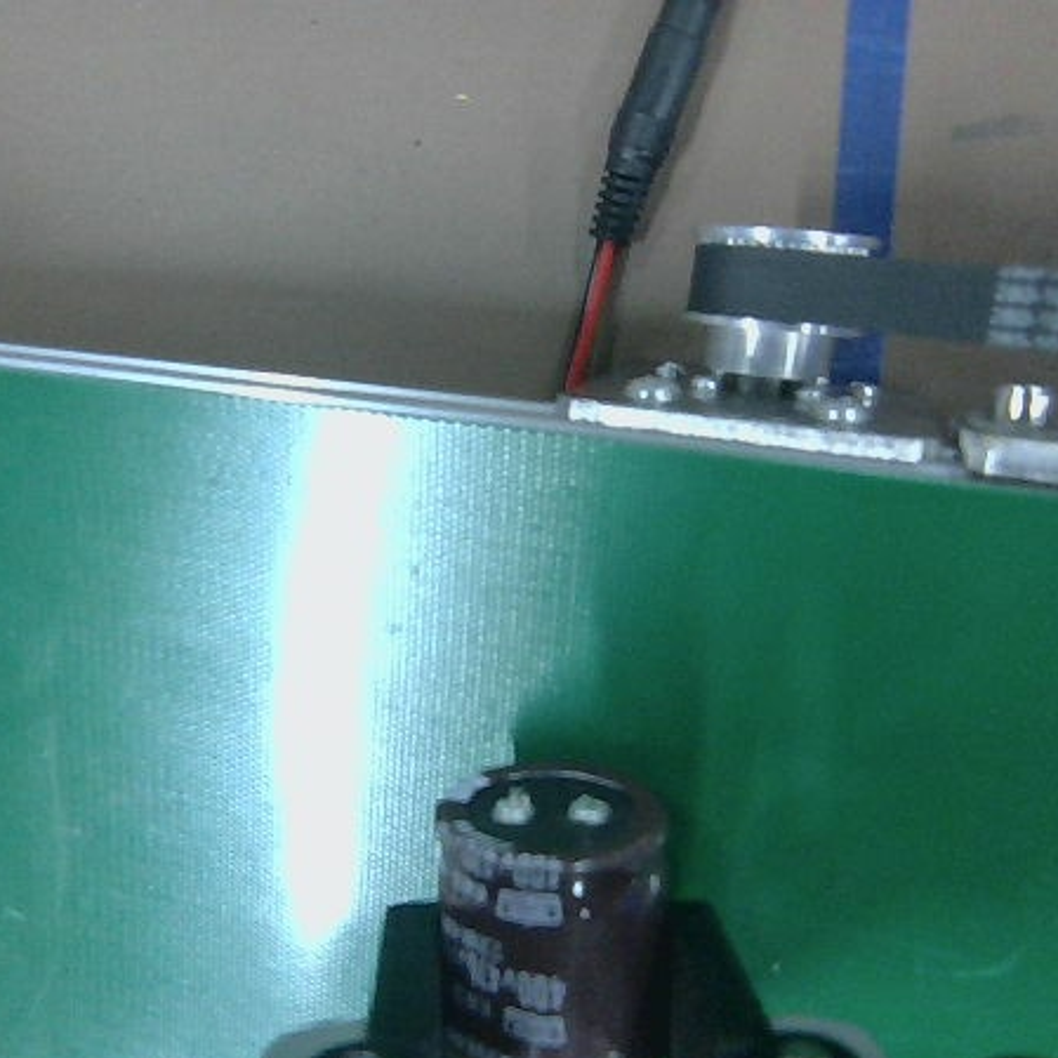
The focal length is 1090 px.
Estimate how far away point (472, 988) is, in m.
0.142
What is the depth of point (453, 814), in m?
0.146
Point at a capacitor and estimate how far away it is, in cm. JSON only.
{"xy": [552, 849], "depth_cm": 13.7}
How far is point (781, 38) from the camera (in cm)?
18.9
